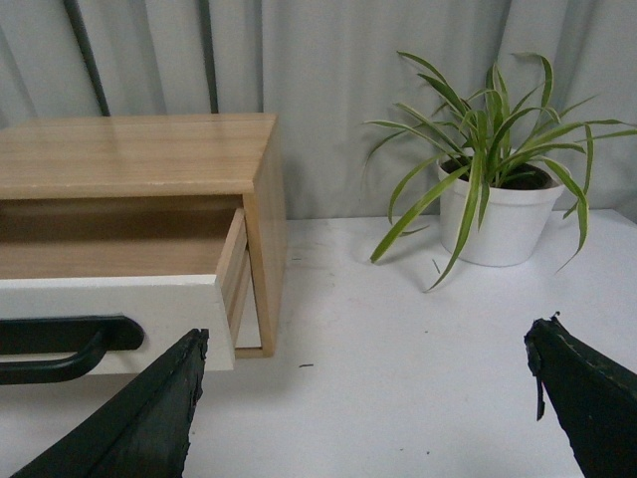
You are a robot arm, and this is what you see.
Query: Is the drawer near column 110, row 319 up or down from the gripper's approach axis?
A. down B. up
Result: A.
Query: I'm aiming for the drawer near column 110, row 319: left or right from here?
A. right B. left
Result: B.
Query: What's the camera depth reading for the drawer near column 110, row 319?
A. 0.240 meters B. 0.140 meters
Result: A.
